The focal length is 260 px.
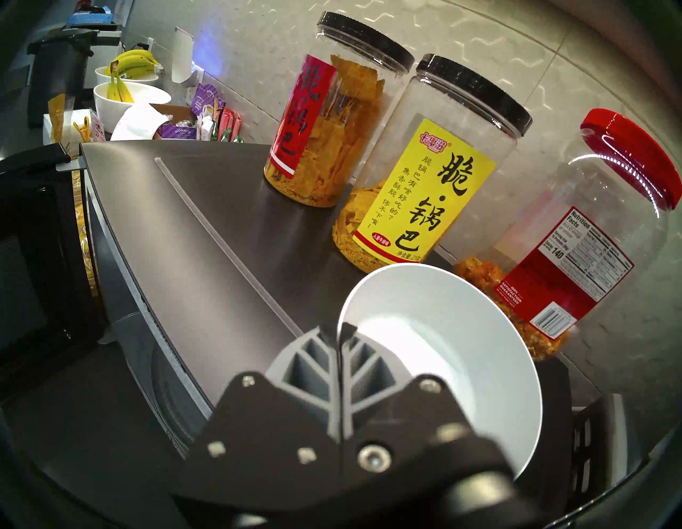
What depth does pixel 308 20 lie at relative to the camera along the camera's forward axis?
0.411 meters

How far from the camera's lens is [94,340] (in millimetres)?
319

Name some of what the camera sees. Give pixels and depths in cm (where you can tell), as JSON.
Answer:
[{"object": "red-lid jar", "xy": [590, 221], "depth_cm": 16.1}, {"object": "bowl", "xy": [443, 351], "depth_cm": 17.5}, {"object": "grip", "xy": [337, 332]}]

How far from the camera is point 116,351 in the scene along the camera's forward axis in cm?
34.0

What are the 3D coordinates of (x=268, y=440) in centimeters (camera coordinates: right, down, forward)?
(-1.6, 4.2, 5.6)

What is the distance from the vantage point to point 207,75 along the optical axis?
0.621 meters

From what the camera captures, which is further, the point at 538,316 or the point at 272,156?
the point at 272,156

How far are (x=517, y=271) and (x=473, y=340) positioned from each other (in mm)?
85

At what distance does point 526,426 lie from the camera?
0.117m

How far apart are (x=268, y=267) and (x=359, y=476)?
0.157 meters

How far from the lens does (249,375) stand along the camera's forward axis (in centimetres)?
7.9

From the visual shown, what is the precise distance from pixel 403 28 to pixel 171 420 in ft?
2.014

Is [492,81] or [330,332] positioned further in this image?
[492,81]

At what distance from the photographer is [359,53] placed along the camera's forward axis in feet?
0.644

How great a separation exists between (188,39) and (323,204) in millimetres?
666

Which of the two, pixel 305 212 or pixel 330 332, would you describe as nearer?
pixel 330 332

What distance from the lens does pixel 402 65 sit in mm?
208

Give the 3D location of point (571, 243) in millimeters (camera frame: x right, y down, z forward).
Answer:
(179, -12, 173)
